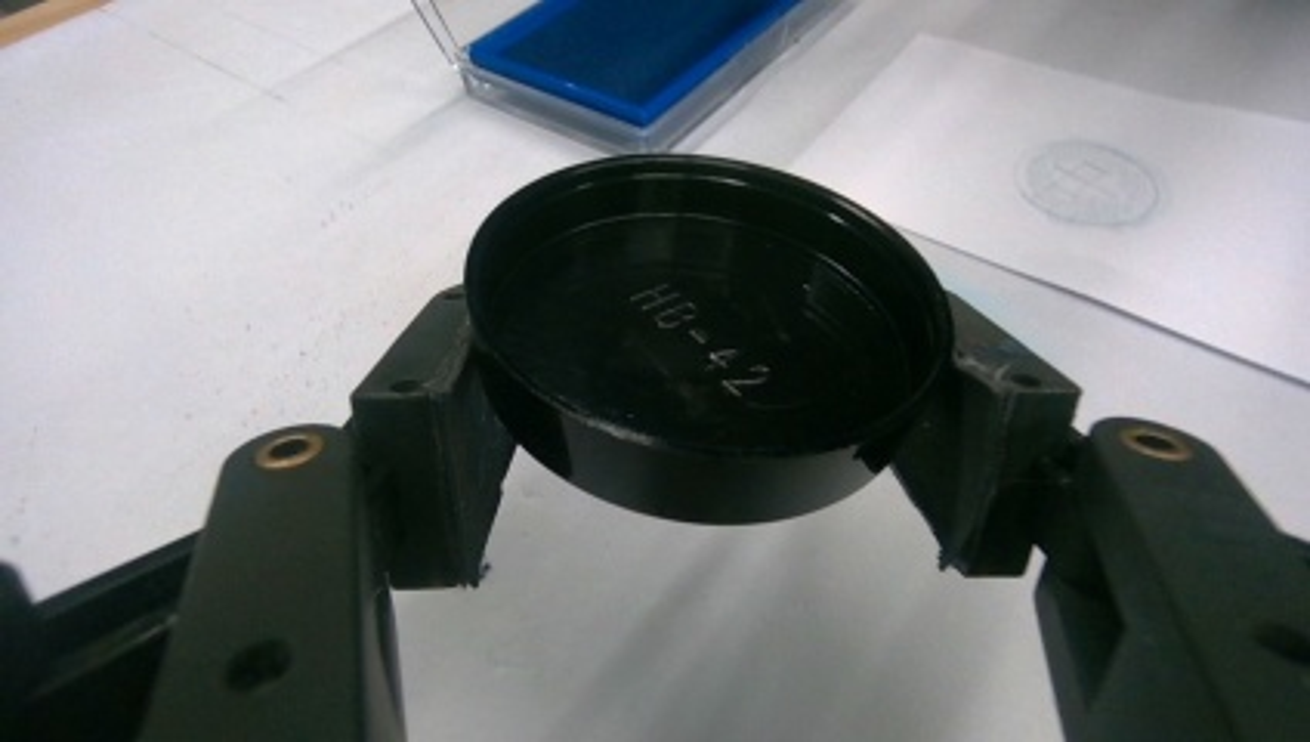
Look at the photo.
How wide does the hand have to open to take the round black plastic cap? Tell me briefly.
Around 0.063 meters across.
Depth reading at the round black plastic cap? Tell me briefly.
Approximately 0.108 meters.
